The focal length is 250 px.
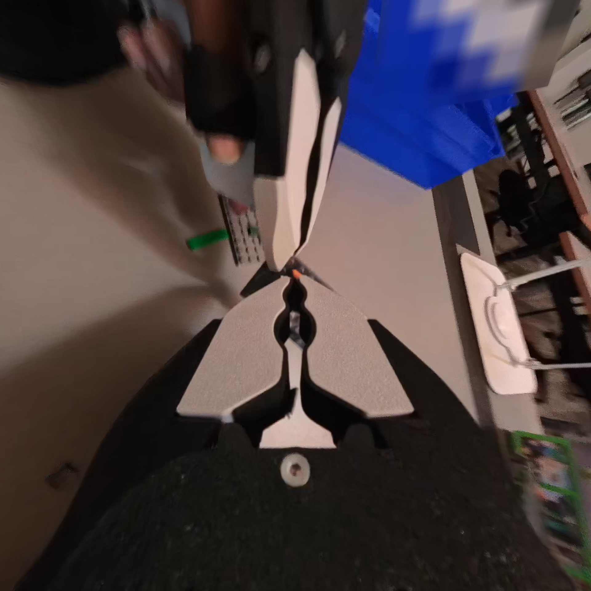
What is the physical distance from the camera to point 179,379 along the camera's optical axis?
7.2cm

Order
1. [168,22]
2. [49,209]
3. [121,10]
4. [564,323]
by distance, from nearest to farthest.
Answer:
[168,22], [49,209], [121,10], [564,323]

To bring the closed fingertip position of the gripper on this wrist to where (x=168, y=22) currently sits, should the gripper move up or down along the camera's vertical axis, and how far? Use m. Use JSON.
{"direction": "up", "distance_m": 0.114}

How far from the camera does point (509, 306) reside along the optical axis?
45.2 centimetres

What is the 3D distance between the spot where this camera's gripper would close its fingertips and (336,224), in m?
0.157

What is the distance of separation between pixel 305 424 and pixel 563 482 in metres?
0.333

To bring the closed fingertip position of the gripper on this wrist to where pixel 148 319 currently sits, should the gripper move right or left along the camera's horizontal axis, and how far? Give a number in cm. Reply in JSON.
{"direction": "left", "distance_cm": 9.3}

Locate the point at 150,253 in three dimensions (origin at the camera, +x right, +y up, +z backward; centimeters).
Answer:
(-9.8, 2.9, -16.8)

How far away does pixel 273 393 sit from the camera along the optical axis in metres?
0.069

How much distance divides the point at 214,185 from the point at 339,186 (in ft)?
0.663

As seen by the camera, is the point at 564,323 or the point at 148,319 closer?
the point at 148,319

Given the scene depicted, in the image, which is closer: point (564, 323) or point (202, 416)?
point (202, 416)

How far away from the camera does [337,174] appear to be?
30.2 cm

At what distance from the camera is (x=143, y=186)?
0.580 ft

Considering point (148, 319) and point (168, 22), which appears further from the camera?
point (148, 319)

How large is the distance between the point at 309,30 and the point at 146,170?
0.146m

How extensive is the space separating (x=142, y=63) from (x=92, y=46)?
0.099 meters

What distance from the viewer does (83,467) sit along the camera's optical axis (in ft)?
0.409

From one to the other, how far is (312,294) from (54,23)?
0.772 feet

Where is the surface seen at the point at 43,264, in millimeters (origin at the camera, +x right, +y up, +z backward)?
(-139, 17, -137)

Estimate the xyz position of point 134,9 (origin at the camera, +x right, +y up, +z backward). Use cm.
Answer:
(-8.0, 14.2, -12.3)

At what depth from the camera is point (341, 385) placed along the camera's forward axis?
0.071 metres

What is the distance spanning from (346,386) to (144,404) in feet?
0.179

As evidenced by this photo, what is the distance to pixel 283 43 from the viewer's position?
78mm

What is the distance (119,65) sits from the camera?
18.5cm

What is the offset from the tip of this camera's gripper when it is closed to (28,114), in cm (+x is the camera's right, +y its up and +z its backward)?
(-16.3, 10.2, -0.7)

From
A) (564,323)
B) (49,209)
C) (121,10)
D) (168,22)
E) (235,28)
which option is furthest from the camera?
(564,323)
